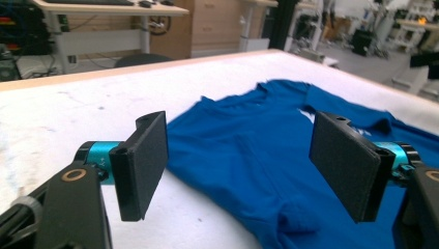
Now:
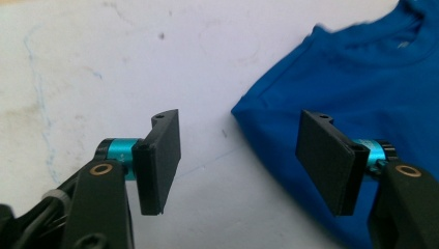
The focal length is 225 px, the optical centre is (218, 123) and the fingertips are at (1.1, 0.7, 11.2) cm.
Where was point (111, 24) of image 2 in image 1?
[64, 103]
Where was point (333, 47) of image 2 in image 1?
[212, 106]
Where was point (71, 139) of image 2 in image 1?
[29, 164]
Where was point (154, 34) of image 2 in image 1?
[96, 107]
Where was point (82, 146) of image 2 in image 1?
[37, 168]
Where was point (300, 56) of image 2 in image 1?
[190, 111]
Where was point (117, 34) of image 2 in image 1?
[68, 108]
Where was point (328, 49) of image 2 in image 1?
[209, 107]
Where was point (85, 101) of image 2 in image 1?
[41, 144]
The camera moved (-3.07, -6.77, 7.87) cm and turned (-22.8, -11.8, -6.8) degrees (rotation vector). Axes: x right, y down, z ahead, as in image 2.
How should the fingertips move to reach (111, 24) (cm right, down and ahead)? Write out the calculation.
Match in image 1: (64, 103)
Lens distortion: small
With the camera's turn undone = (64, 103) rotated by (22.8, 11.8, 6.8) degrees = (118, -5)
Shift in y = -5 - 24 = -29 px
Pixels from centre = -5 - 123 = -128 px
Depth = (focal length × move down - pixels from centre × move ahead) / shift = (225 × (-6.77) - (-128) × 7.87) / (-29) = (-1523.25 - (-1007.36)) / (-29) = -515.89 / (-29) = 17.8 cm
Right of the camera = (x - centre x) × depth / focal length = (111 - 218) × 17.8 / 225 = -8.5 cm
Down from the camera = (y - centre y) × depth / focal length = (24 - 123) × 17.8 / 225 = -7.8 cm
Offset = (right, down, depth) - fingertips = (-8.5, -7.8, 17.8) - (1.1, 0.7, 11.2) = (-9.6, -8.5, 6.6) cm
Would closing now pinch that exact spot? no
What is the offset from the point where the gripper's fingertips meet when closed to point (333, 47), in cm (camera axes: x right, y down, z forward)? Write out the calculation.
Match in image 1: (212, 106)
Lens distortion: small
With the camera's turn undone = (212, 106) rotated by (22.8, 11.8, 6.8) degrees = (270, 9)
Shift in x = 270 - 333 = -63 px
Pixels from centre = 270 - 218 = 52 px
Depth = (focal length × move right - pixels from centre × move ahead) / shift = (225 × (-3.07) - 52 × 7.87) / (-63) = (-690.75 - 409.24) / (-63) = -1099.99 / (-63) = 17.5 cm
Right of the camera ≈ 9.1 cm
Down from the camera ≈ -6.0 cm
Offset = (right, down, depth) - fingertips = (9.1, -6.0, 17.5) - (1.1, 0.7, 11.2) = (8.0, -6.7, 6.3) cm
Would closing now pinch that exact spot? no
